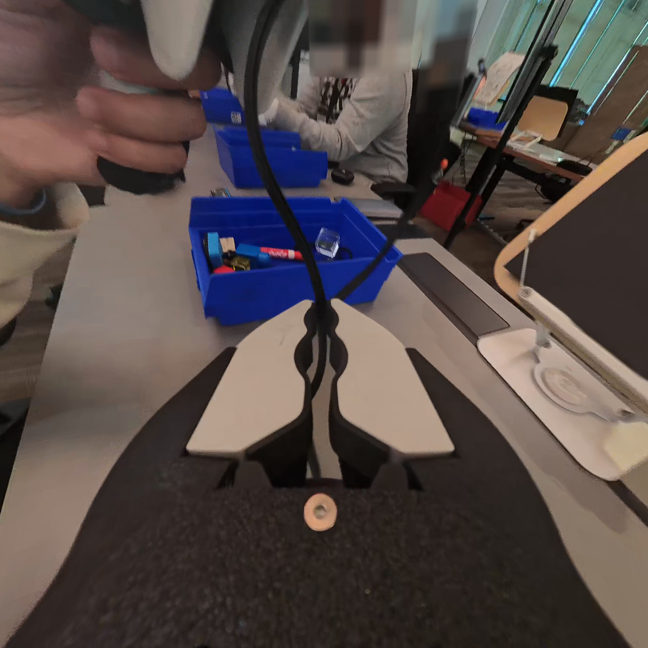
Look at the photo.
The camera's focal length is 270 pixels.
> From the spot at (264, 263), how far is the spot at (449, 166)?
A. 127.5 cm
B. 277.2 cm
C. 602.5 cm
B. 277.2 cm
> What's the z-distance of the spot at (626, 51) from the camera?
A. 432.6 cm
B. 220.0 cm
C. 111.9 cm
A. 432.6 cm
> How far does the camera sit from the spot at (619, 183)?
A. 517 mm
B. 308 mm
B. 308 mm
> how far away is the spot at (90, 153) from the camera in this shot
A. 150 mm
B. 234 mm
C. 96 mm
A. 150 mm
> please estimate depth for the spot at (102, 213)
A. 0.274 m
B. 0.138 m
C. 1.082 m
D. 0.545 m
D. 0.545 m
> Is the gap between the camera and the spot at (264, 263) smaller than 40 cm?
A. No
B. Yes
A. No
